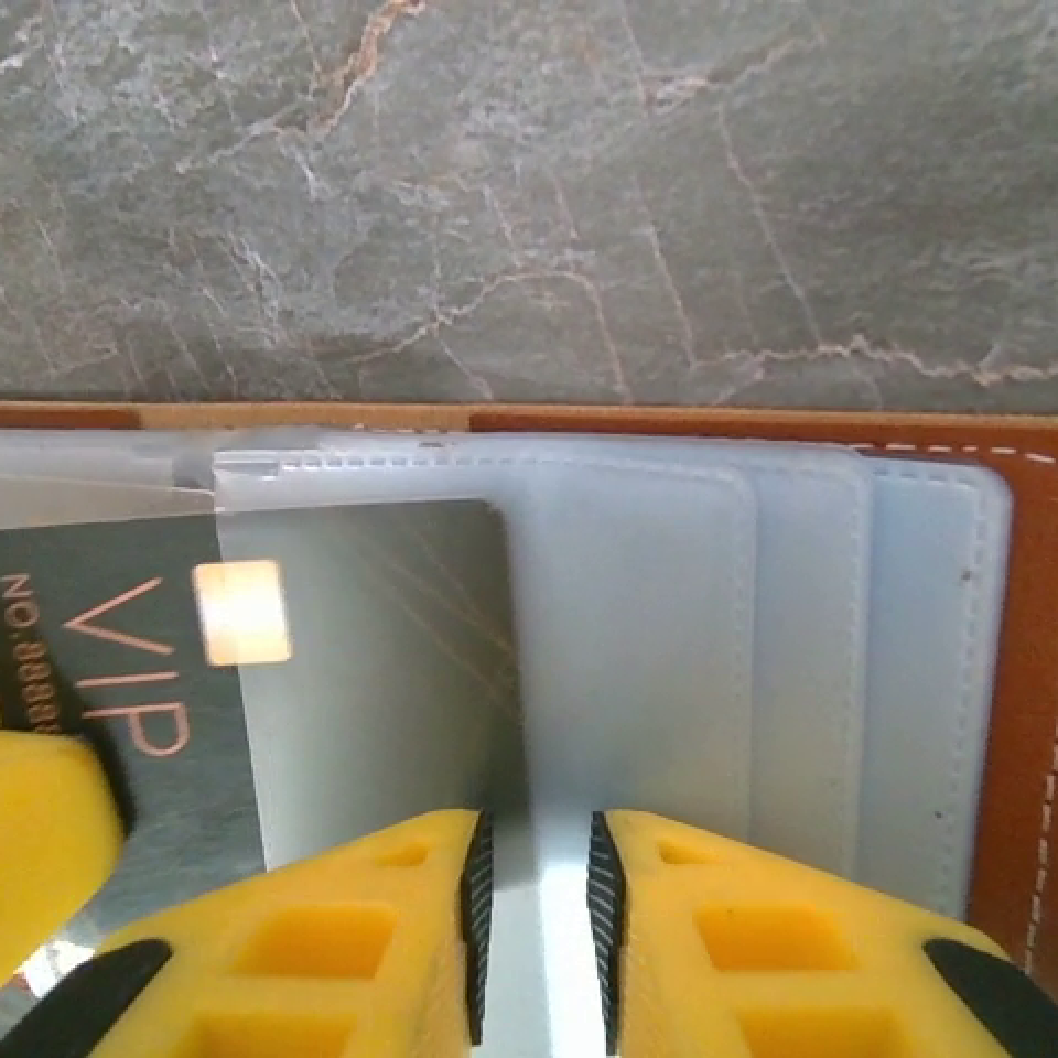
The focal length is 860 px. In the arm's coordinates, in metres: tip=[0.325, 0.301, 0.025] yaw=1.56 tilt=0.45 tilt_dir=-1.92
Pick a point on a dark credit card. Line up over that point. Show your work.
Dark credit card: pixel (347, 629)
Going straight down, the gripper lands at: (545, 845)
Gap right in the picture ≈ -0.018 m
Gap up in the picture ≈ 0.026 m
Picture right, in the arm's axes = (cos(yaw), sin(yaw)) = (cos(1.56), sin(1.56)) = (0.011, 1.000)
Picture up, in the arm's axes = (-sin(yaw), cos(yaw)) = (-1.000, 0.011)
Move = gap right × picture right + gap up × picture up = -0.018 × (0.011, 1.000) + 0.026 × (-1.000, 0.011) = (-0.026, -0.018) m
New position = tip + move = (0.325, 0.301) + (-0.026, -0.018) = (0.299, 0.283) m
Distance to move = √((-0.026)² + (-0.018)²) = 0.032 m
Already lined up (within 0.02 m)? 0.032 ≥ 0.02, so no
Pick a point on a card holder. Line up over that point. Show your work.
Card holder: pixel (1056, 662)
Going straight down, the gripper lands at: (545, 845)
Gap right in the picture ≈ 0.044 m
Gap up in the picture ≈ 0.029 m
Picture right, in the arm's axes = (cos(yaw), sin(yaw)) = (cos(1.56), sin(1.56)) = (0.011, 1.000)
Picture up, in the arm's axes = (-sin(yaw), cos(yaw)) = (-1.000, 0.011)
Move = gap right × picture right + gap up × picture up = 0.044 × (0.011, 1.000) + 0.029 × (-1.000, 0.011) = (-0.029, 0.044) m
New position = tip + move = (0.325, 0.301) + (-0.029, 0.044) = (0.296, 0.345) m
Distance to move = √((-0.029)² + 0.044²) = 0.053 m
Already lined up (within 0.02 m)? 0.053 ≥ 0.02, so no
